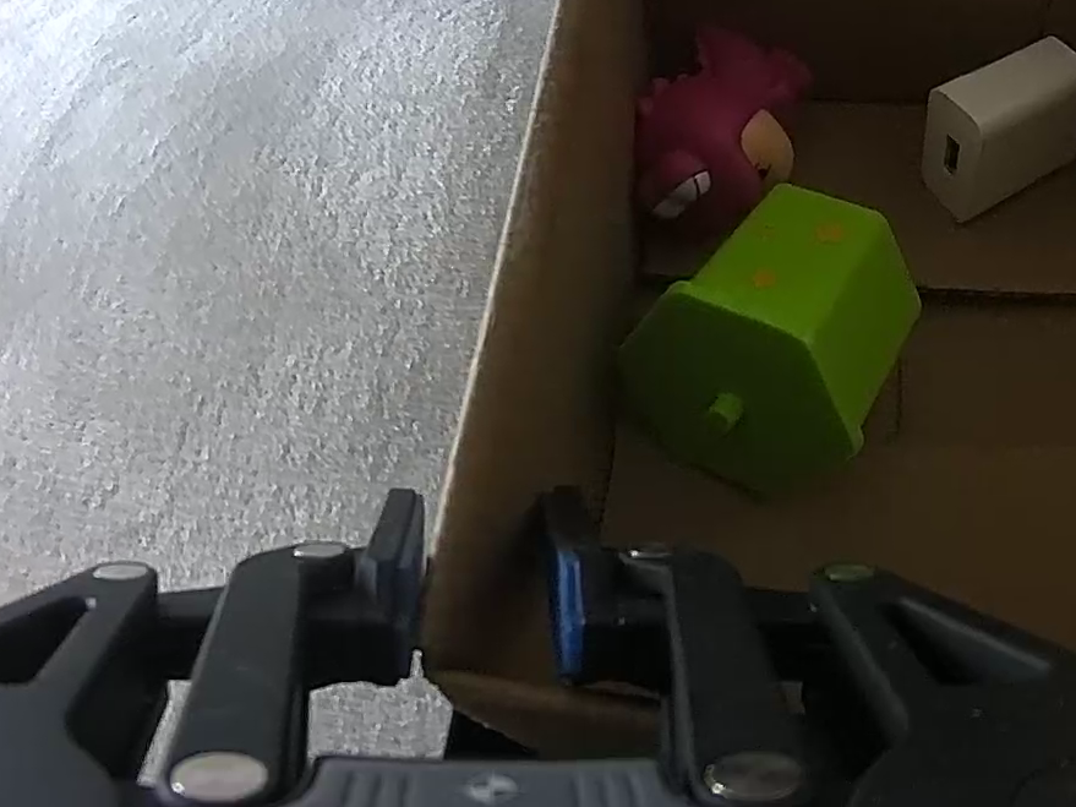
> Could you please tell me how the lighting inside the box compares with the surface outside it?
Dimmer and more shadowed inside
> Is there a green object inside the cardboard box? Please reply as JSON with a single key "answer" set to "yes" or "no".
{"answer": "yes"}
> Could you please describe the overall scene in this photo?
A black gripper with two fingers is positioned over the edge of an open cardboard box, which sits beside a pale, textured grey surface. Inside the box are a bright green faceted object with a small peg on one end, a pink toy figure and a white block-shaped item with a slot in it.
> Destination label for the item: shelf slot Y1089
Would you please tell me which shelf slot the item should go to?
The item should go to shelf slot Y1089.
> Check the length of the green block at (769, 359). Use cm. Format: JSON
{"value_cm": 6.6}
